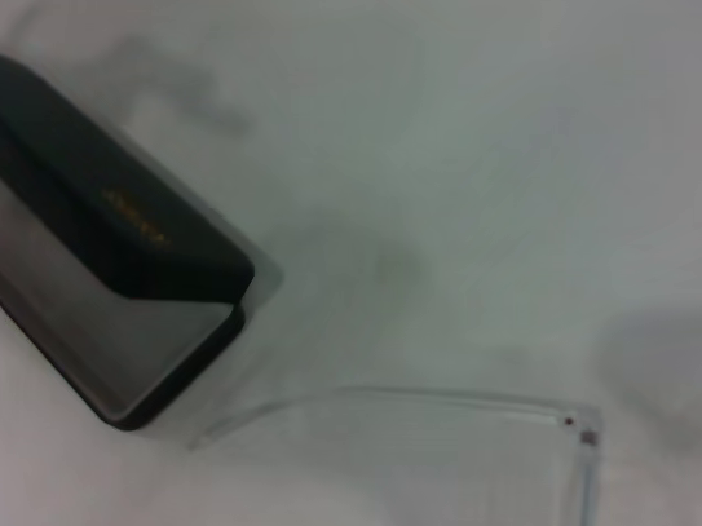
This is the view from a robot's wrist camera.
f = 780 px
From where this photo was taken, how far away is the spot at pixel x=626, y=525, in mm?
The distance between the camera and the spot at pixel x=626, y=525 comes out to 251 mm.

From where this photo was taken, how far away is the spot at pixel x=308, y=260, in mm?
The distance between the camera and the spot at pixel x=308, y=260 comes out to 315 mm.

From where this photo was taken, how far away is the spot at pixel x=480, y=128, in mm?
The distance between the camera and the spot at pixel x=480, y=128 comes out to 329 mm.

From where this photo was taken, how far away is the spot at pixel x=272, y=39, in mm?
The distance between the camera and the spot at pixel x=272, y=39 comes out to 369 mm.

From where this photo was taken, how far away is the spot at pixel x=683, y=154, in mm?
The distance between the camera and the spot at pixel x=683, y=154 comes out to 308 mm.

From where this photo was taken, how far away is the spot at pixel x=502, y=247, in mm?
The distance between the camera and the spot at pixel x=502, y=247 comes out to 303 mm.

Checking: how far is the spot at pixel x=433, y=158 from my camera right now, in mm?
The spot at pixel x=433, y=158 lies at roughly 326 mm from the camera.

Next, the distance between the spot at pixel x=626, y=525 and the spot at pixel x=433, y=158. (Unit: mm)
The spot at pixel x=626, y=525 and the spot at pixel x=433, y=158 are 159 mm apart.

